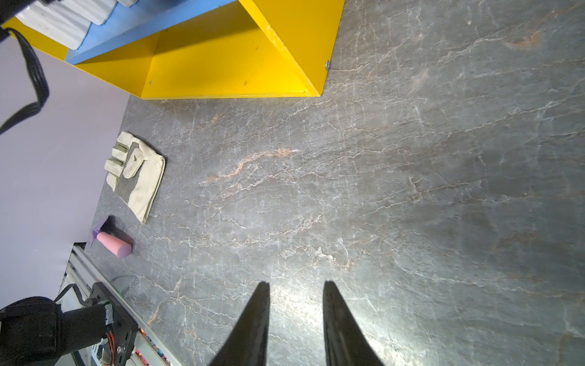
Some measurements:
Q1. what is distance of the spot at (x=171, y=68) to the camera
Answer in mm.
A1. Its depth is about 444mm.

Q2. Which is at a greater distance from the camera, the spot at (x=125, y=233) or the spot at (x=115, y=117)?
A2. The spot at (x=115, y=117).

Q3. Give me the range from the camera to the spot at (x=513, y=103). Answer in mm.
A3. Somewhere near 163mm.

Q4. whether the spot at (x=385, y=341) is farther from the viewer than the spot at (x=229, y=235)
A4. No

